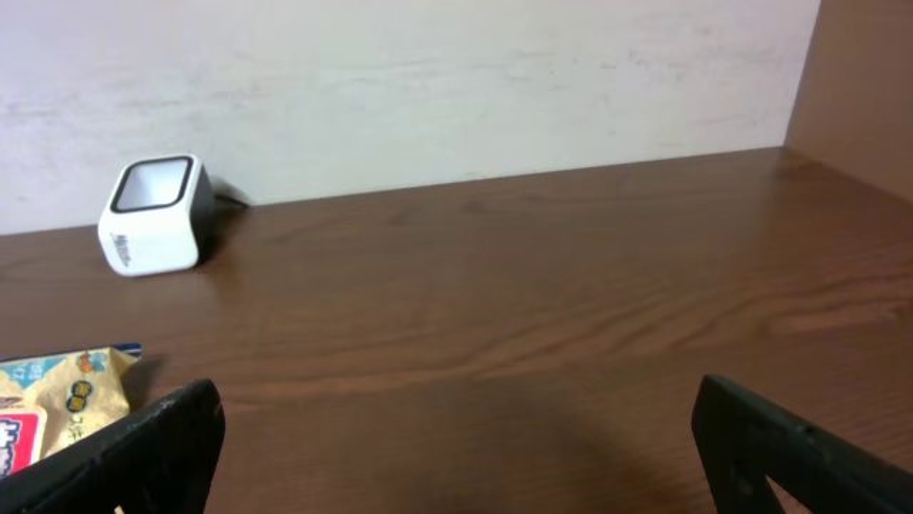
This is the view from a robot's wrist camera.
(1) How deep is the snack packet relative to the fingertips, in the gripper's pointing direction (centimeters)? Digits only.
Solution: 14.4
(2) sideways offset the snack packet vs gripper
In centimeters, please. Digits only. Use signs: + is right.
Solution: -23.7
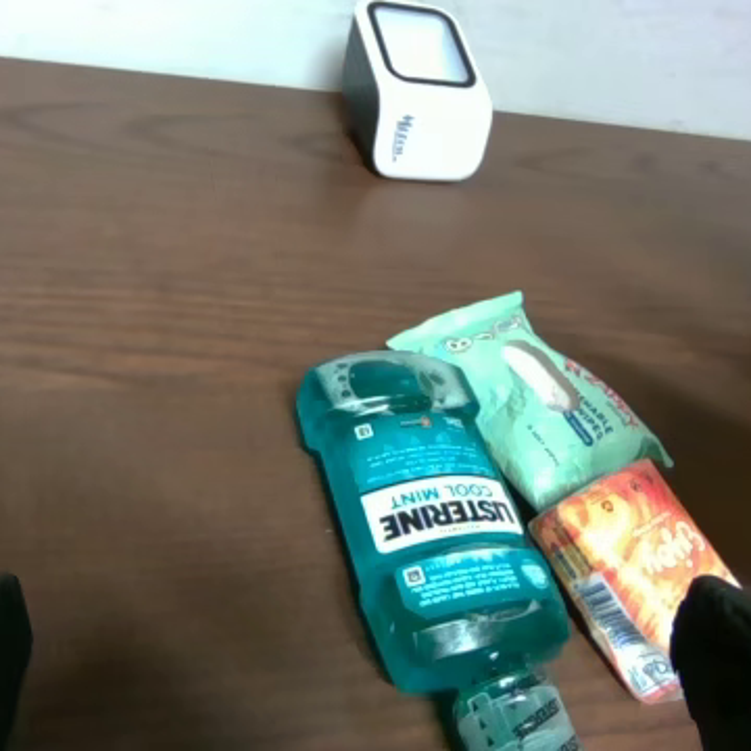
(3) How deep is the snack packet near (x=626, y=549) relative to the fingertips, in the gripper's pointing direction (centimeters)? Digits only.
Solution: 11.6
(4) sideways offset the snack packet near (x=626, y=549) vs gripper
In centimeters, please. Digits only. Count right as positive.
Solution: 9.9
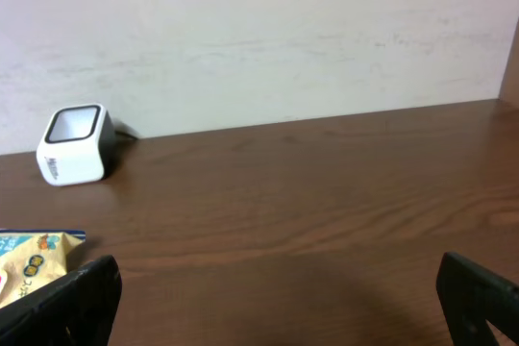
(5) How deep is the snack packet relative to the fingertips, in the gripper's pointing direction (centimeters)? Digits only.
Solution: 15.0
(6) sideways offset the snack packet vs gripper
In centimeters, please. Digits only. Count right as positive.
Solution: -23.5
